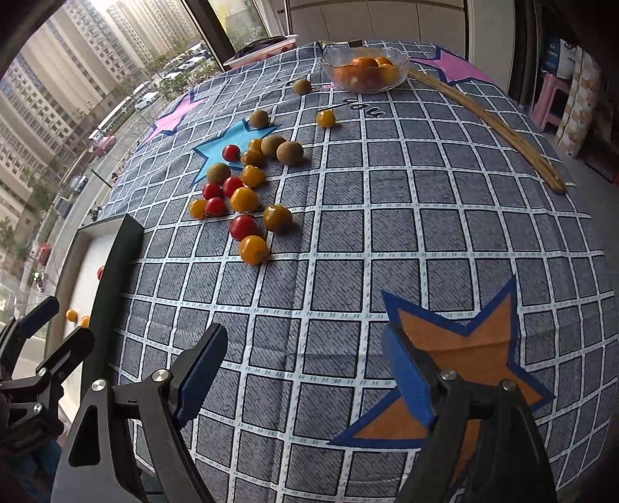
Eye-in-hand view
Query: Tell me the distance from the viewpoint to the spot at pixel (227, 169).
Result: 0.224 m
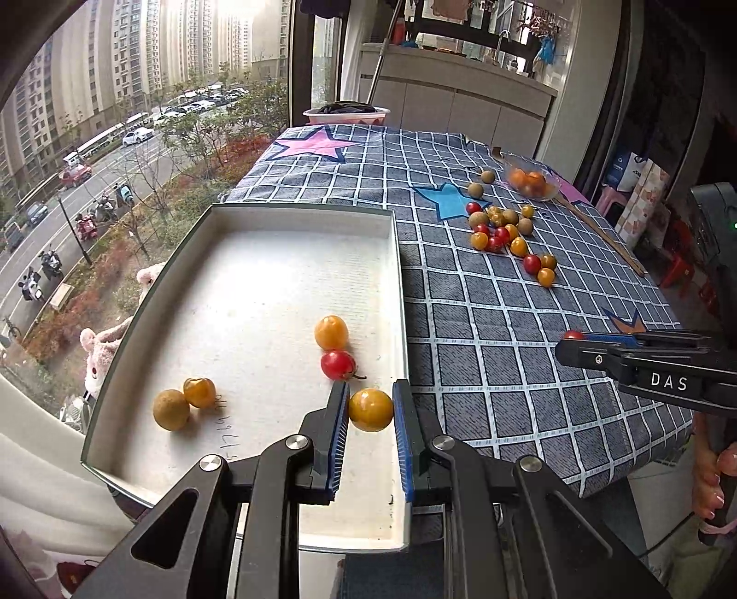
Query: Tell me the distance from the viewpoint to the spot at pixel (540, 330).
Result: 0.242 m
